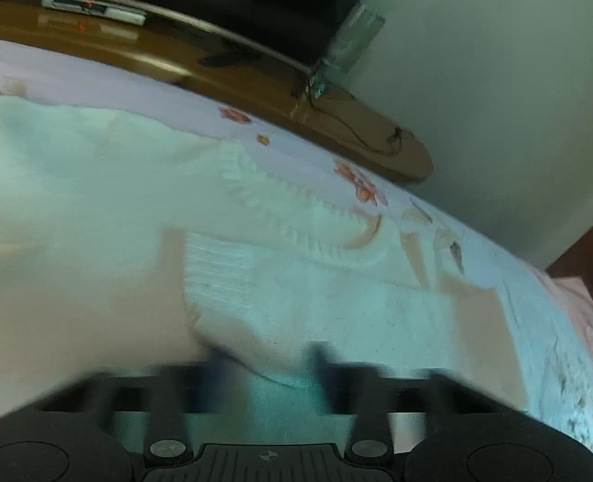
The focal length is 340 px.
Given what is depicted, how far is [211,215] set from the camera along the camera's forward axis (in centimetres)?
18.5

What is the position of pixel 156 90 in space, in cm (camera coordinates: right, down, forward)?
(-11.4, -12.9, 25.4)

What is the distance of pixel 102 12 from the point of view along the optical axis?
0.51 m

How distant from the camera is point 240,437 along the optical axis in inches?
4.40

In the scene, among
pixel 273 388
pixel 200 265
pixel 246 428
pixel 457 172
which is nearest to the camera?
pixel 246 428

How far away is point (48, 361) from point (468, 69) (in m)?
1.17

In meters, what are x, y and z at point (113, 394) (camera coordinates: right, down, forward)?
(-0.047, 0.039, 0.074)

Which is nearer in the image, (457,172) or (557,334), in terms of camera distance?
(557,334)

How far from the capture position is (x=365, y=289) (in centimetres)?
21.8

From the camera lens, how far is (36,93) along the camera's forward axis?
172 millimetres

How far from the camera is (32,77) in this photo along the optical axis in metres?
0.18

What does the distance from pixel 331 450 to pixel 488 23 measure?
1.17m

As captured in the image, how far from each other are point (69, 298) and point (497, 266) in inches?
19.71

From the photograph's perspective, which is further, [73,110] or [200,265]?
[73,110]

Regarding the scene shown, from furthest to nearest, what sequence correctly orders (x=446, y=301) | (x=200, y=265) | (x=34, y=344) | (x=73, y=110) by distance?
1. (x=446, y=301)
2. (x=73, y=110)
3. (x=200, y=265)
4. (x=34, y=344)

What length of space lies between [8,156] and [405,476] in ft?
0.69

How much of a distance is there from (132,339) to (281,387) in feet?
0.22

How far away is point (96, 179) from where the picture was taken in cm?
15.6

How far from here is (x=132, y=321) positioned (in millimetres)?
120

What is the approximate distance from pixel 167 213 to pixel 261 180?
8.5 cm

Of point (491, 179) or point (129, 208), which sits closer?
point (129, 208)

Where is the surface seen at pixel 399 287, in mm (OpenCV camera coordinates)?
(76, 33, 243)

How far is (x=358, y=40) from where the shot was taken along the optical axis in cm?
73.6
